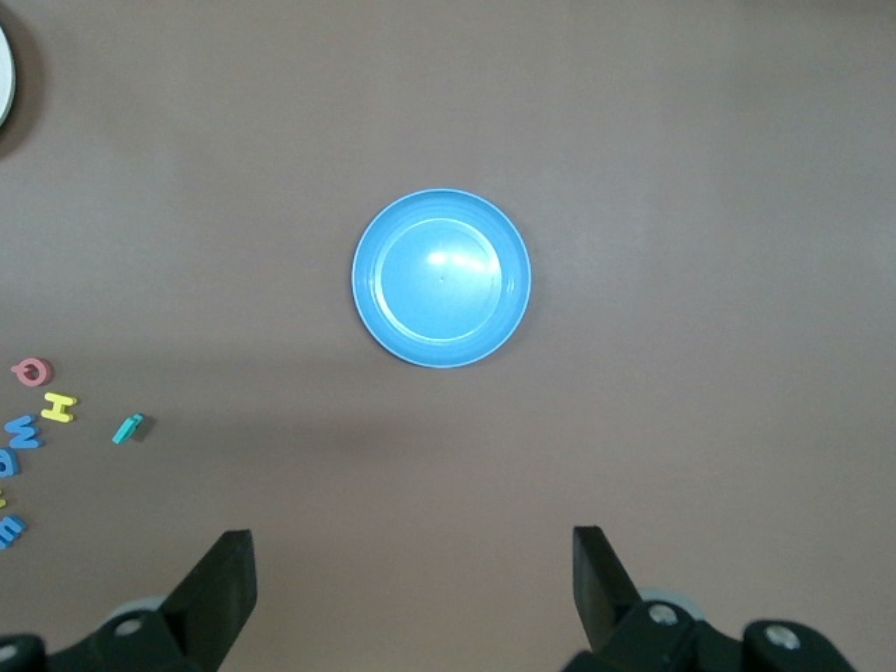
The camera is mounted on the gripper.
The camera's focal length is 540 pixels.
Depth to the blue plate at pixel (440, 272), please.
About 24.2 in.
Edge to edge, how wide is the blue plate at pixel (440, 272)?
About 7.7 in.
